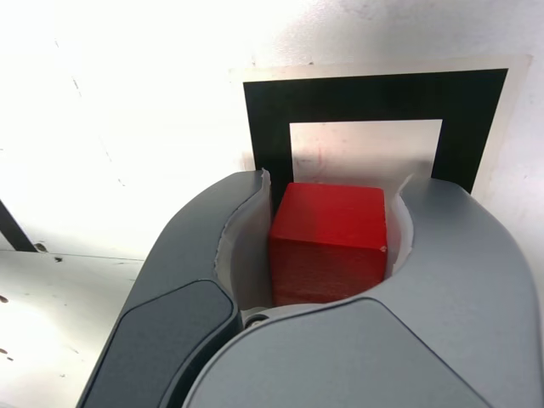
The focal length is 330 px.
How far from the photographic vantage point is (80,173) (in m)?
0.182

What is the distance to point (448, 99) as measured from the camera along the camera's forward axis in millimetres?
125

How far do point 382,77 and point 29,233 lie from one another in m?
0.238

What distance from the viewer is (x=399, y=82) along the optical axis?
125 millimetres

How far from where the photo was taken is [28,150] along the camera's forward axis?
17.9 cm

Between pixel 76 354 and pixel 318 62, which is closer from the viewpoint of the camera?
pixel 318 62

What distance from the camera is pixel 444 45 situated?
0.115 meters

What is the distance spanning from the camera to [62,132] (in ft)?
0.551

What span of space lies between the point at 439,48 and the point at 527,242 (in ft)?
0.340

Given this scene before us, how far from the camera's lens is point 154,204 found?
18.5 centimetres

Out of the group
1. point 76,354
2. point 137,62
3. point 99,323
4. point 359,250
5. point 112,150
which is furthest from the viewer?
point 76,354

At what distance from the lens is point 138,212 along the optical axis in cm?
19.2

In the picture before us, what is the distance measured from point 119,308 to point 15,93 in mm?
168

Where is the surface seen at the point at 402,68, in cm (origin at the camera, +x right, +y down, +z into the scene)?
(4.9, -5.0, 12.2)

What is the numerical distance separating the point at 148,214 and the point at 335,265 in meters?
0.121

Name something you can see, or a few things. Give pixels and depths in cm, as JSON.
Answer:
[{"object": "red cube", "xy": [331, 240], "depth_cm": 11.2}]

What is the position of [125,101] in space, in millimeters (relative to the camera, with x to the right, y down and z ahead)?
(-66, -47, 151)
